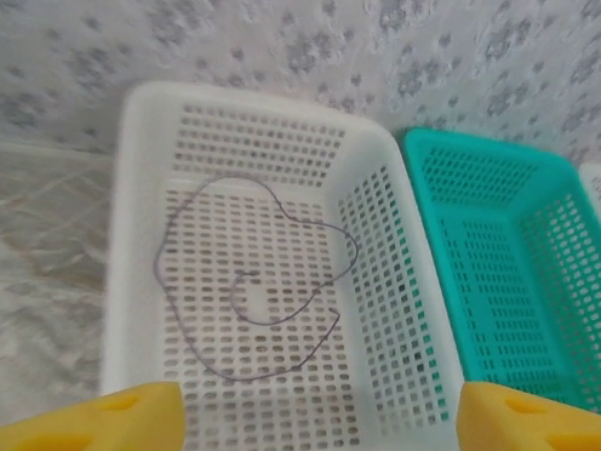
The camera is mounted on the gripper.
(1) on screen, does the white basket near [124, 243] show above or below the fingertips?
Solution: above
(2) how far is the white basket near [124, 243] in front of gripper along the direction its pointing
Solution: 8.7 in
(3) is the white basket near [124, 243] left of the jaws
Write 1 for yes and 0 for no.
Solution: 1
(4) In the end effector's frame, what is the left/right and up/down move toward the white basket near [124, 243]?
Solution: left by 5.3 in, down by 3.1 in
